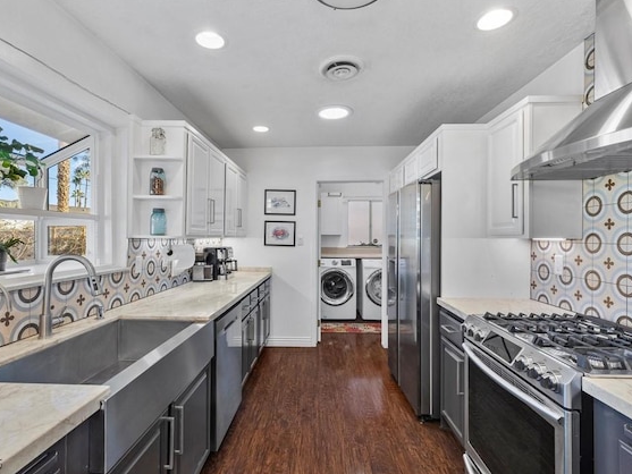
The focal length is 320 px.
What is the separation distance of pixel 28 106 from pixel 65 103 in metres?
0.16

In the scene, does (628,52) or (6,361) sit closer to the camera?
(6,361)

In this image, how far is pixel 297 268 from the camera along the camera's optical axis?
4085mm

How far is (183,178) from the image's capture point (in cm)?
218

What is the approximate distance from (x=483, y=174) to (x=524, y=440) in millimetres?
1637

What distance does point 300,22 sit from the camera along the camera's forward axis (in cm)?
166

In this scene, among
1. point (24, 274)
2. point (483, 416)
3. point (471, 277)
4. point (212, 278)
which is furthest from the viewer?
point (212, 278)

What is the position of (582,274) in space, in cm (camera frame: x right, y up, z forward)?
(152, -22, 193)

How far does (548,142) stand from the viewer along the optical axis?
152cm

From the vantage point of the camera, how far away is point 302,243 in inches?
161

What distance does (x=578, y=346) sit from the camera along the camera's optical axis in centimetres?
131

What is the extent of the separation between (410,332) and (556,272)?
1060 millimetres

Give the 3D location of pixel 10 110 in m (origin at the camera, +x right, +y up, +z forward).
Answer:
(-1.39, 0.57, 1.40)

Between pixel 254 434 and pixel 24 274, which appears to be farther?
pixel 254 434

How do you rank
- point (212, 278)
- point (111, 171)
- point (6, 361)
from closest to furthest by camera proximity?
point (6, 361) → point (111, 171) → point (212, 278)

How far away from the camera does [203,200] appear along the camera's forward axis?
99.6 inches

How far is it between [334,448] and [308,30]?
8.20 feet

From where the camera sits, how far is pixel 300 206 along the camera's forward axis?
4.09 meters

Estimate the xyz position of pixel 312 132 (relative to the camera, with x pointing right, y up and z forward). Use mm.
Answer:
(-45, 1126, 3463)

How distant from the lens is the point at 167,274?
2.65m

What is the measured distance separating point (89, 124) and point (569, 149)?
238 centimetres

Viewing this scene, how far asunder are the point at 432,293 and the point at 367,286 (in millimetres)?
2778

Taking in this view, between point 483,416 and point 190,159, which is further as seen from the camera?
point 190,159
